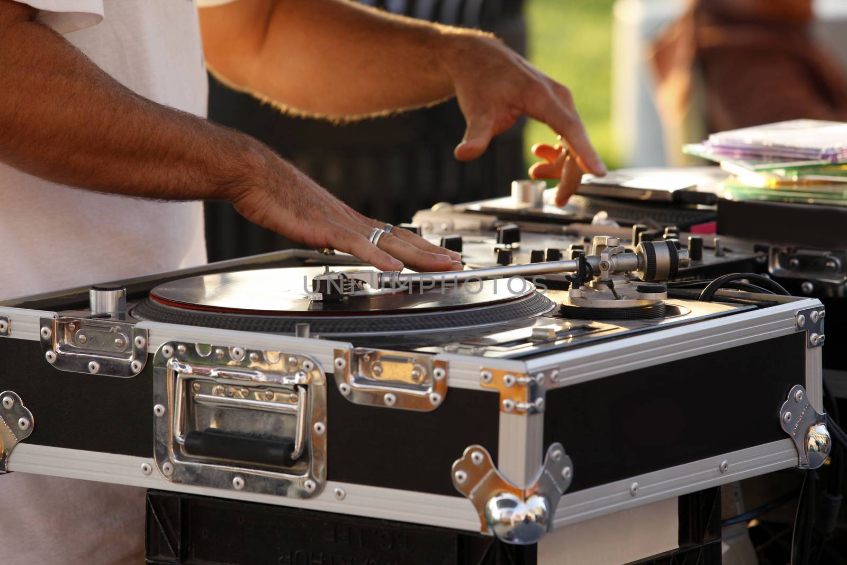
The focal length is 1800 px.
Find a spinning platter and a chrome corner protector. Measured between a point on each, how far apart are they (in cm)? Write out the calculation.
Spinning platter: pixel (336, 317), depth: about 140.3 cm
Chrome corner protector: pixel (511, 498), depth: about 128.3 cm
Gap in the image plane: about 18.1 cm
Depth gap = 140.3 - 128.3 = 12.0 cm
Total distance = sqrt(gap in the image plane^2 + depth gap^2) = sqrt(18.1^2 + 12.0^2) = 21.7 cm
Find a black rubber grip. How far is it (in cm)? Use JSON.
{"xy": [239, 447], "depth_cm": 136.2}
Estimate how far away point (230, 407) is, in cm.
138.7
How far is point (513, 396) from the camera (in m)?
1.276
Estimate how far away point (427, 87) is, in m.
2.060
